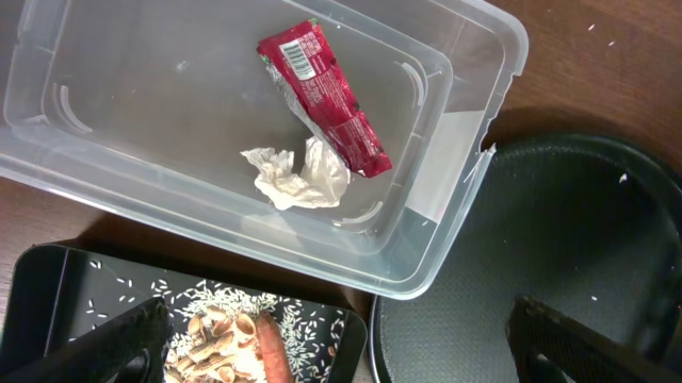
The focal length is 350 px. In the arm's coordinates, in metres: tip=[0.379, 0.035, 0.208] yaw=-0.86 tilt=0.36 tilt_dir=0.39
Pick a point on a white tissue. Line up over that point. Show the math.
White tissue: at (311, 190)
Going straight down, the gripper lands at: (313, 208)
Offset right in the image ≈ -0.001 m
Offset up in the image ≈ 0.014 m
Image right, in the arm's axes = (cos(yaw), sin(yaw)) = (cos(-0.86), sin(-0.86)) = (0.652, -0.758)
Image up, in the arm's axes = (-sin(yaw), cos(yaw)) = (0.758, 0.652)
Move = offset right · image right + offset up · image up = -0.001 · (0.652, -0.758) + 0.014 · (0.758, 0.652) = (0.010, 0.010) m
New position = tip + move = (0.379, 0.035) + (0.010, 0.010) = (0.389, 0.045) m
Length of the move = √(0.010² + 0.010²) = 0.014 m
Lined up before the move (within 0.02 m)? 0.014 < 0.02, so yes
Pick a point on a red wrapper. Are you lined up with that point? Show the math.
Red wrapper: at (294, 51)
Going straight down, the gripper lands at: (313, 208)
Offset right in the image ≈ -0.013 m
Offset up in the image ≈ 0.122 m
Image right, in the arm's axes = (cos(yaw), sin(yaw)) = (cos(-0.86), sin(-0.86)) = (0.652, -0.758)
Image up, in the arm's axes = (-sin(yaw), cos(yaw)) = (0.758, 0.652)
Move = offset right · image right + offset up · image up = -0.013 · (0.652, -0.758) + 0.122 · (0.758, 0.652) = (0.084, 0.089) m
New position = tip + move = (0.379, 0.035) + (0.084, 0.089) = (0.463, 0.124) m
Length of the move = √(0.084² + 0.089²) = 0.122 m
Lined up (within 0.02 m)? 0.122 ≥ 0.02, so no
